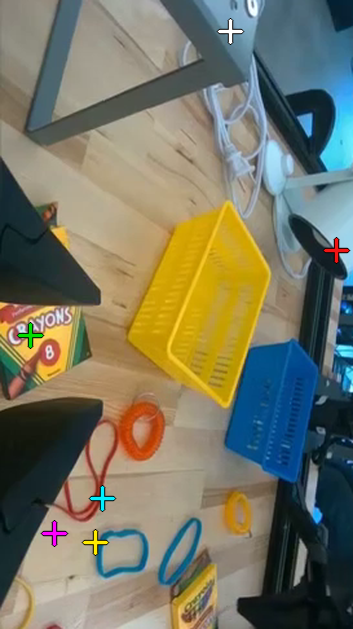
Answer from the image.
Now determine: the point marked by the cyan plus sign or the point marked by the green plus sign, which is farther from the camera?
The point marked by the cyan plus sign

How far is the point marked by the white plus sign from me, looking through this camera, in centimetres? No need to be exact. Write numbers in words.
Seventeen centimetres

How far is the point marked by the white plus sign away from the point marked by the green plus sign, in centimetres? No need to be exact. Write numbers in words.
Twenty centimetres

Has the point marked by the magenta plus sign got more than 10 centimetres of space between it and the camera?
Yes

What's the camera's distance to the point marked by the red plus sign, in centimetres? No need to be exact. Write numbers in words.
Fifty-one centimetres

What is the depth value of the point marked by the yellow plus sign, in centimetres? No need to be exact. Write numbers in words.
Thirty-three centimetres

